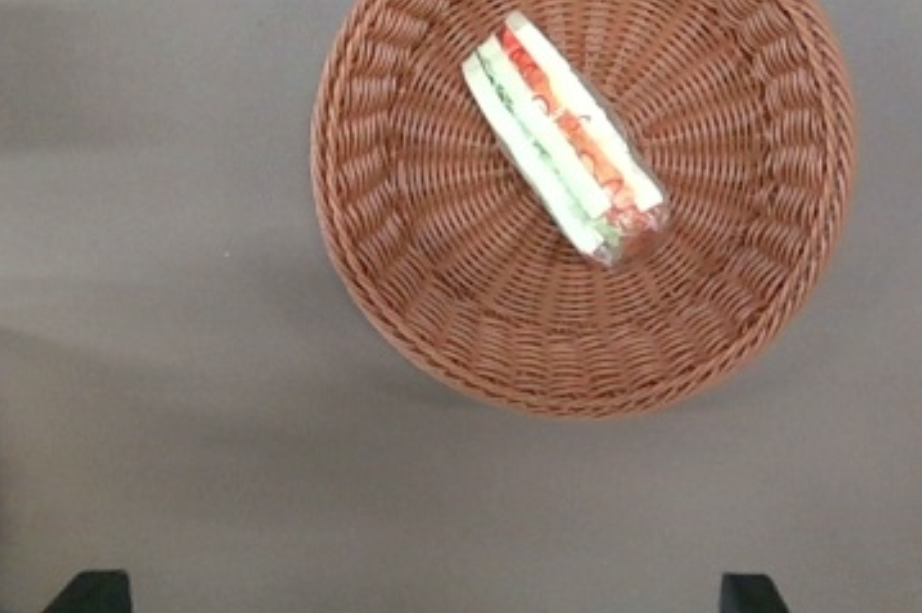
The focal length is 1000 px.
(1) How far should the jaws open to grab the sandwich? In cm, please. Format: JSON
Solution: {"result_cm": 4.9}
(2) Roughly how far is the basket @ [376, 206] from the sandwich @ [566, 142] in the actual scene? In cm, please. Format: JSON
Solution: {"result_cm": 13.6}
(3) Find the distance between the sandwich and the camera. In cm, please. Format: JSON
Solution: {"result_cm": 49.0}
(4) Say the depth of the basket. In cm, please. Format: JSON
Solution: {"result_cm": 57.3}
